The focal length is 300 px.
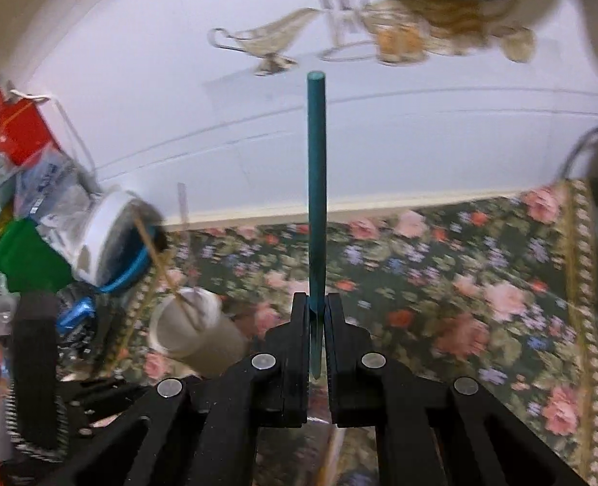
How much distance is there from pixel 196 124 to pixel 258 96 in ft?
0.356

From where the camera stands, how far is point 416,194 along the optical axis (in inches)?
15.49

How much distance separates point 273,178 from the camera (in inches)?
17.04

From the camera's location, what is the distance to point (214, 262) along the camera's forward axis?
0.498 m

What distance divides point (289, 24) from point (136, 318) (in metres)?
0.505

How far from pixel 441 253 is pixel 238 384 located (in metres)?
0.368

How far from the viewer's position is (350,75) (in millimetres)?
292

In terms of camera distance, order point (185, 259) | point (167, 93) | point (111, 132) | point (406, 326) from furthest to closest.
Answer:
point (185, 259)
point (111, 132)
point (167, 93)
point (406, 326)

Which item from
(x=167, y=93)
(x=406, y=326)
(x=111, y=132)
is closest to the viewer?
(x=406, y=326)

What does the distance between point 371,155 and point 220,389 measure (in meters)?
0.354

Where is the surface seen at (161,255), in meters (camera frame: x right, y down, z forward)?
(-0.270, 0.027, 0.545)

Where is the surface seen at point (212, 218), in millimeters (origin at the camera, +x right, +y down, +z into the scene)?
(-155, -43, 521)

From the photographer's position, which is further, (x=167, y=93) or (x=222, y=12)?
(x=167, y=93)

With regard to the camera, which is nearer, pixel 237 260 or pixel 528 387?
pixel 528 387

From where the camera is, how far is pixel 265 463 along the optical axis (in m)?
0.258

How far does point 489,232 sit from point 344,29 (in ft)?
0.977

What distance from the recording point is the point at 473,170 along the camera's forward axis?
34.0cm

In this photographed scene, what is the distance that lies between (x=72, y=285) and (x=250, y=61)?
1.713 ft

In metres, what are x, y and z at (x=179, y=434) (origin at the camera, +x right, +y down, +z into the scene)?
(-0.027, 0.043, 0.053)

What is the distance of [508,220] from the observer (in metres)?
0.301

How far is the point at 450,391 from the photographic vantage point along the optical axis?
0.201ft

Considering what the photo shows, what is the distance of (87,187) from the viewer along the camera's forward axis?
21.61 inches

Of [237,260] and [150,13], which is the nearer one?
[150,13]
